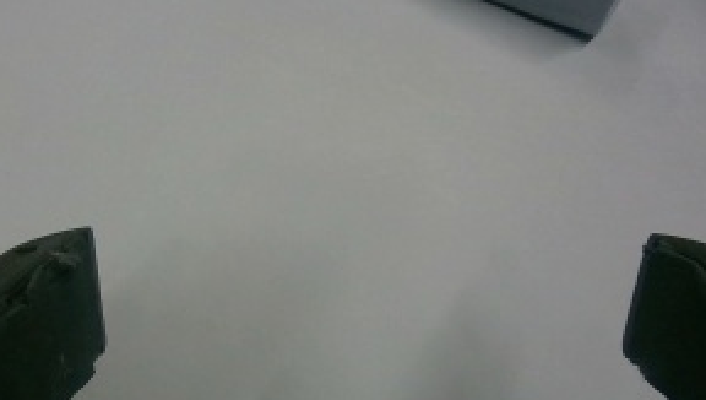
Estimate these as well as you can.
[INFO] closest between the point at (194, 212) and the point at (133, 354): The point at (133, 354)
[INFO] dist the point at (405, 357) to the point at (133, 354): 2.9 inches
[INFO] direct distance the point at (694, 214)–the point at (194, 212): 6.8 inches
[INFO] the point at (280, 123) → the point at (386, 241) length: 2.4 inches
